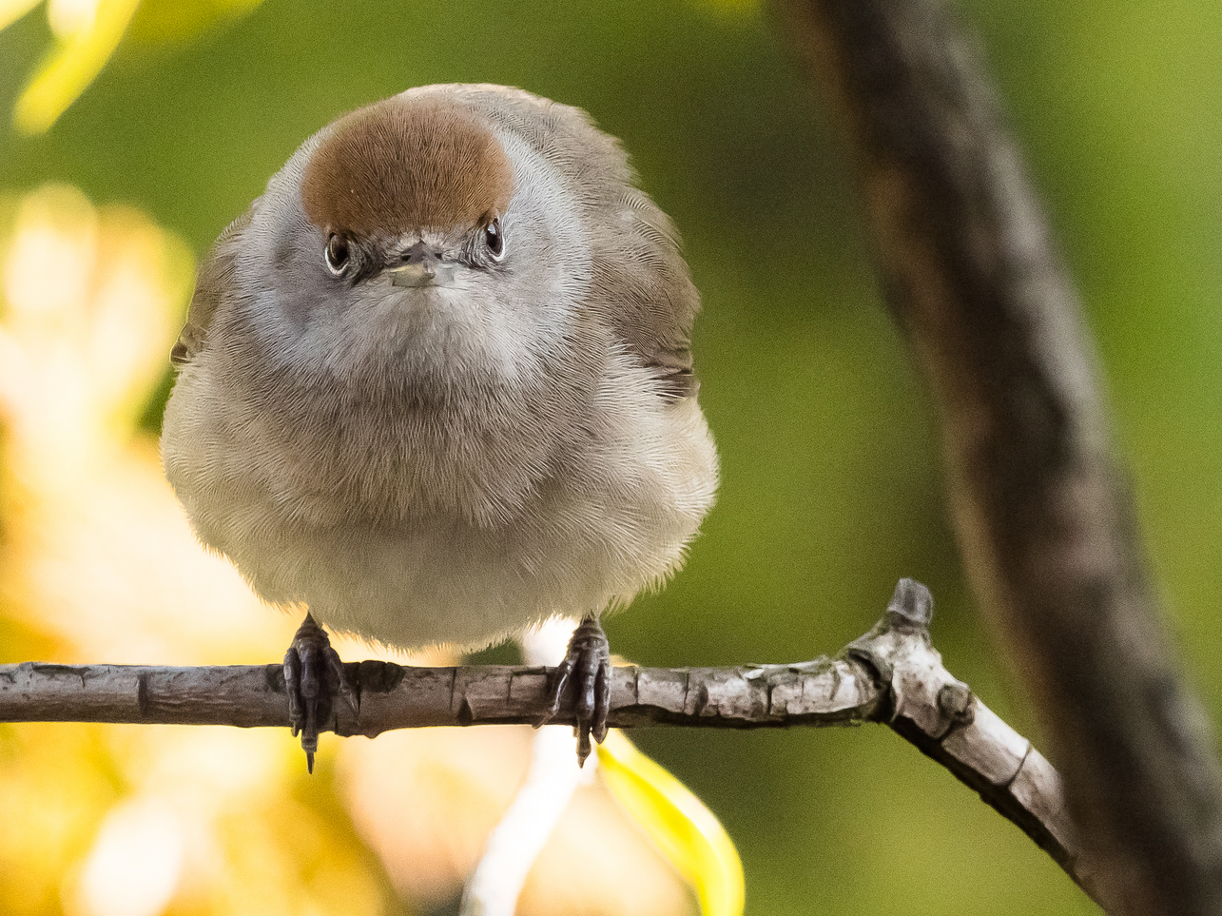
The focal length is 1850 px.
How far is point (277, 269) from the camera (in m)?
0.176
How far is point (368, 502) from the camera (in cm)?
16.4
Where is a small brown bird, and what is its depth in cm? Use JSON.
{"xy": [445, 387], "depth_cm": 16.6}
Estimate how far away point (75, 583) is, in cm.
20.5
